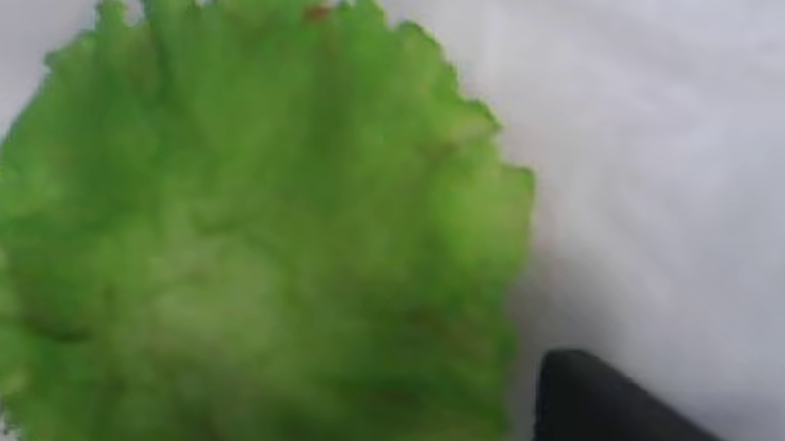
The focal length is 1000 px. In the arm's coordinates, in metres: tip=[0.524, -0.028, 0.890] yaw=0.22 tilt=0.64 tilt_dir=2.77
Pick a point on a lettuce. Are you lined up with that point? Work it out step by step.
Lettuce: pixel (252, 289)
Where the gripper would land if lowered vertically: (410, 336)
Gap right in the image ≈ -0.030 m
Gap up in the image ≈ 0.006 m
Image right, in the arm's axes = (cos(yaw), sin(yaw)) = (cos(0.22), sin(0.22)) = (0.976, 0.218)
Image up, in the arm's axes = (-sin(yaw), cos(yaw)) = (-0.218, 0.976)
Move = gap right × image right + gap up × image up = -0.030 × (0.976, 0.218) + 0.006 × (-0.218, 0.976) = (-0.031, -0.001) m
New position = tip + move = (0.524, -0.028) + (-0.031, -0.001) = (0.493, -0.029) m
Length of the move = √((-0.031)² + (-0.001)²) = 0.031 m
Lined up (within 0.02 m)? 0.031 ≥ 0.02, so no
